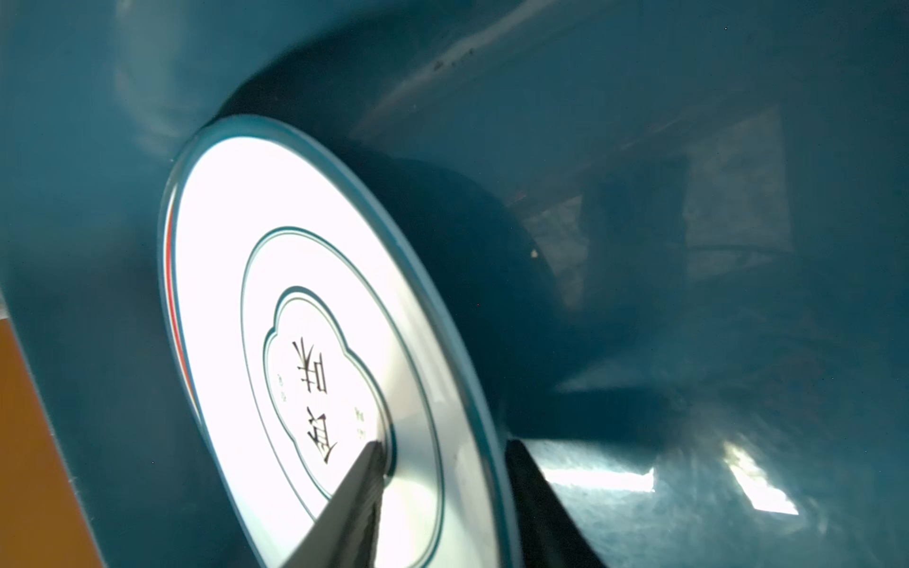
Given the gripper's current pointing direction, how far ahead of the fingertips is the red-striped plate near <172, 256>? 8.7 centimetres
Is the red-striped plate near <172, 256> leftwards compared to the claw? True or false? true
